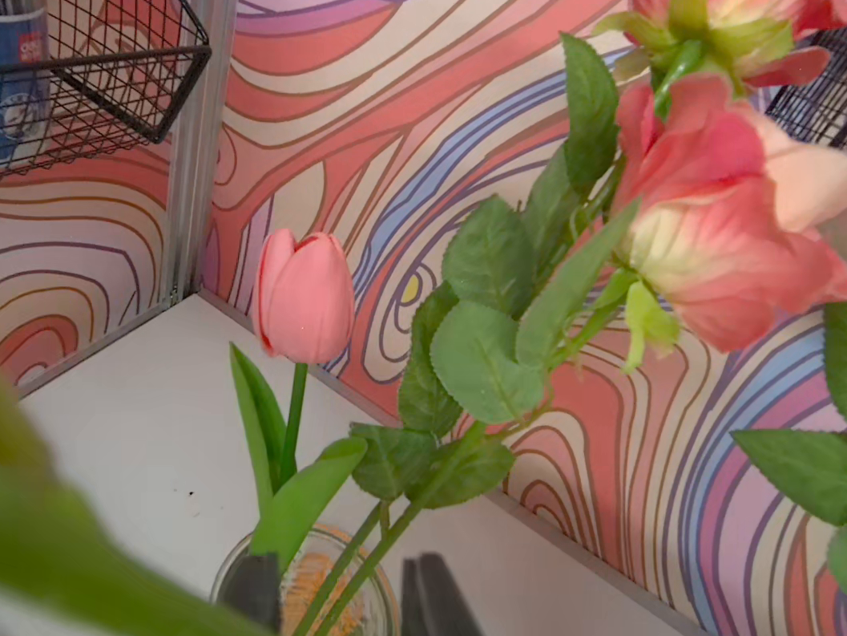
In the real world, how wide is the pink tulip at (303, 299)?
Options: 0.121 m | 0.066 m | 0.036 m
Answer:
0.036 m
